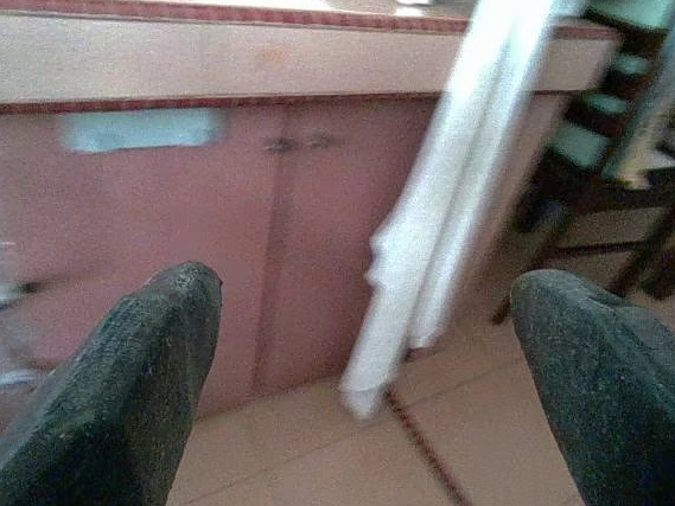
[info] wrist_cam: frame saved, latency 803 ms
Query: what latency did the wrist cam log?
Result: 803 ms
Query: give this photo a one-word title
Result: kitchen
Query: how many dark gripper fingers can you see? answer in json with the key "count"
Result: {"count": 2}
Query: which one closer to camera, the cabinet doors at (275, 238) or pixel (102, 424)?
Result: Pixel (102, 424).
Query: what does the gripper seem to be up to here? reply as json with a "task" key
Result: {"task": "moving near a counter with a white cloth hanging over its edge, possibly to handle the cloth"}
